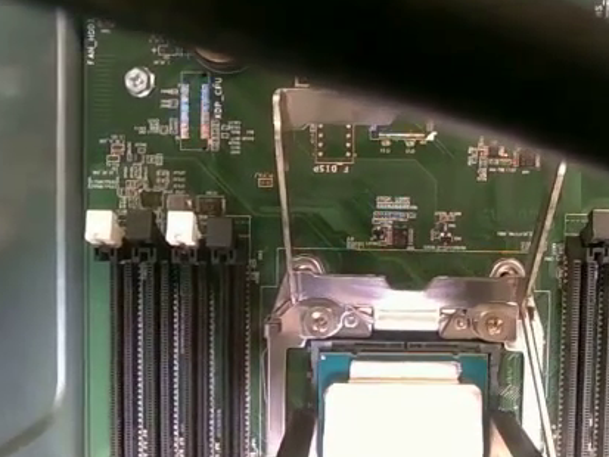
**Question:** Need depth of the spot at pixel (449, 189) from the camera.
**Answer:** 15.7cm from the camera.

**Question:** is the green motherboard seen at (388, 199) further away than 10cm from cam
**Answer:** yes

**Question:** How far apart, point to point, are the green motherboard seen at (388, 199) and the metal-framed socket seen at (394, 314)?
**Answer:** Around 3.1cm.

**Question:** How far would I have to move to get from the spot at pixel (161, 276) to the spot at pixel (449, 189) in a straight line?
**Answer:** Close to 8.2cm.

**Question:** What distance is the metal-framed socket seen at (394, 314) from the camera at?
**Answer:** Roughly 15.7cm.

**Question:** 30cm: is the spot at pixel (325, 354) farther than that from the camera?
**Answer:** no

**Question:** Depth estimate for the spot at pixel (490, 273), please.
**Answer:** Maybe 15.6cm.

